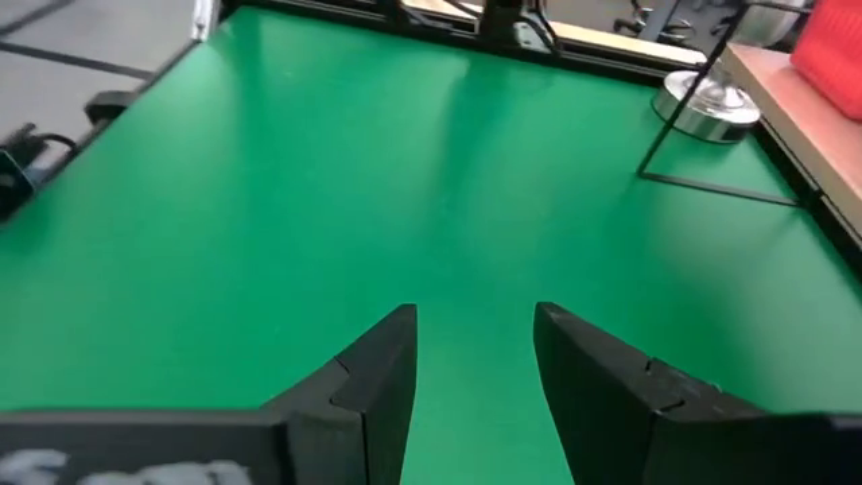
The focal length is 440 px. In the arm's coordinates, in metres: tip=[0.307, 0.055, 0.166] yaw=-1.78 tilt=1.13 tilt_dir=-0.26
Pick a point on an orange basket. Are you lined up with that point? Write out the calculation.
Orange basket: pixel (827, 54)
Where the gripper would land if lowered vertically: below the picture
Offset right in the picture ≈ 0.270 m
Offset up in the picture ≈ 0.251 m
Picture right, in the arm's axes = (cos(yaw), sin(yaw)) = (cos(-1.78), sin(-1.78)) = (-0.208, -0.978)
Picture up, in the arm's axes = (-sin(yaw), cos(yaw)) = (0.978, -0.208)
Move = offset right * picture right + offset up * picture up = 0.270 * (-0.208, -0.978) + 0.251 * (0.978, -0.208) = (0.189, -0.316) m
Goal = tip + move = (0.307, 0.055) + (0.189, -0.316) = (0.496, -0.261) m
Length of the move = sqrt(0.189^2 + (-0.316)^2) = 0.368 m
Lined up (within 0.02 m)? 0.368 >= 0.02, so no
